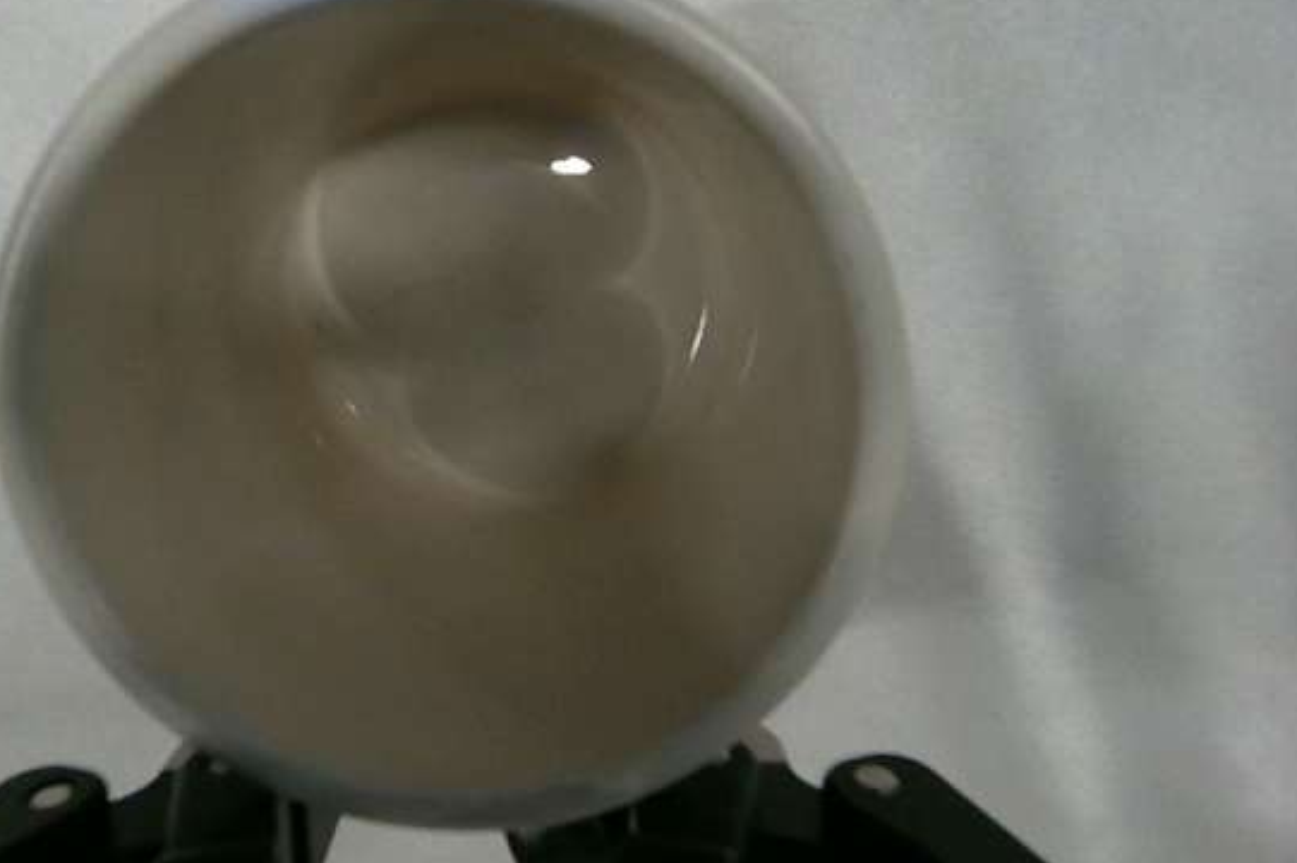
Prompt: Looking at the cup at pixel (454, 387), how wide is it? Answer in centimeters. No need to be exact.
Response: 16 cm.

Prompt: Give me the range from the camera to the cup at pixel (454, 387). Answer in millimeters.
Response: 177 mm.

